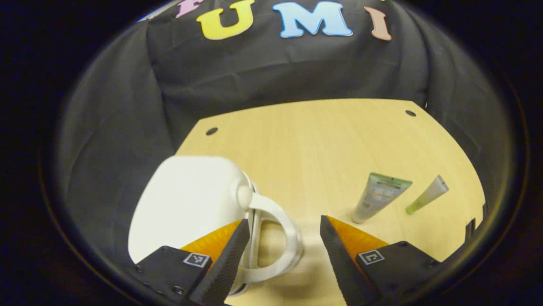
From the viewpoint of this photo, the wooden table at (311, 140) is 0.477 m away.
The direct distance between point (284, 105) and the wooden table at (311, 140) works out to 0.329 m.
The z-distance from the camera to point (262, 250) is 0.252 m.
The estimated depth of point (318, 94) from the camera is 0.836 m.
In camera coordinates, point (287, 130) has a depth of 0.547 m.
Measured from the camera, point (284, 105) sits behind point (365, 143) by 0.296 m.
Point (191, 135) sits 0.680 m from the camera.
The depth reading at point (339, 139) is 0.453 m.
